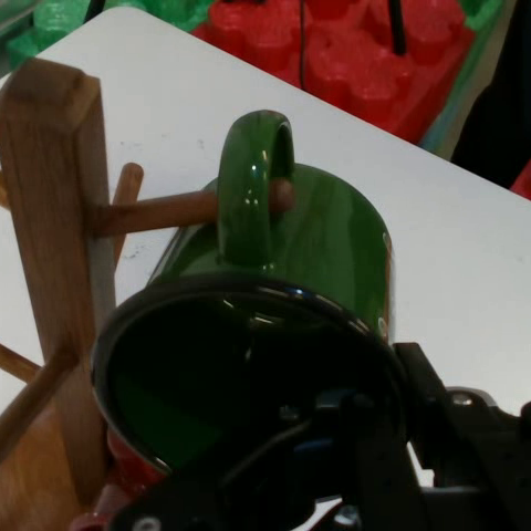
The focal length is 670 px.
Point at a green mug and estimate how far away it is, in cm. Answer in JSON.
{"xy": [253, 290], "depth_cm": 14.4}
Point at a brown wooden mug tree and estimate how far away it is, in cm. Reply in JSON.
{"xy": [40, 456], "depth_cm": 41.5}
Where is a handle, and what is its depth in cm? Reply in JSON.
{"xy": [257, 155], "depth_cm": 15.1}
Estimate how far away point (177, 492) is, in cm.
11.4
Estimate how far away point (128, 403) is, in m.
0.190
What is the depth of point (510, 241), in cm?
60.8
